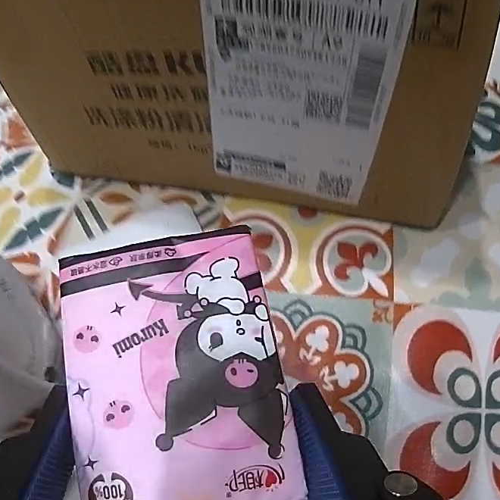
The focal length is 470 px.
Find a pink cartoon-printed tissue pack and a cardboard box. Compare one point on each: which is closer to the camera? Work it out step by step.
Pink cartoon-printed tissue pack: pixel (182, 424), depth ≈ 9.4 cm
Cardboard box: pixel (81, 7), depth ≈ 16.1 cm
Compare the depths: 9.4 < 16.1
Closer: pink cartoon-printed tissue pack
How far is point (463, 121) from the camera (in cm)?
14.8
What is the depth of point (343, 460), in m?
0.079
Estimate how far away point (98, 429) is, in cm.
9.6
